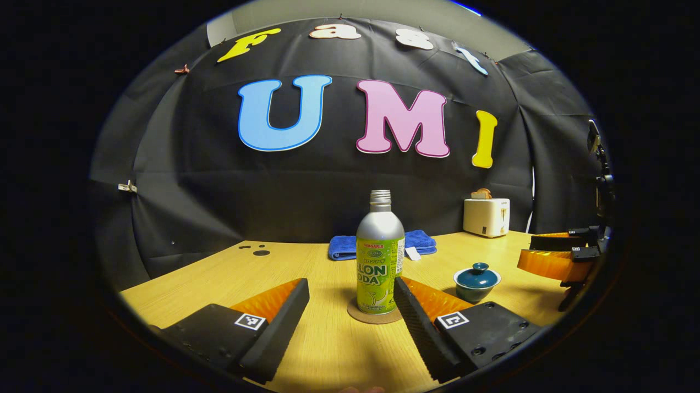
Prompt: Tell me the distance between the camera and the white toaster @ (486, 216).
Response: About 0.52 m from the camera.

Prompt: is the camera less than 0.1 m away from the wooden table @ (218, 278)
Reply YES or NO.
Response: NO

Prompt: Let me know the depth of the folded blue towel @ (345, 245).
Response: Its depth is about 0.46 m.

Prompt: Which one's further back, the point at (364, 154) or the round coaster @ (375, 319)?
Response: My answer is the point at (364, 154).

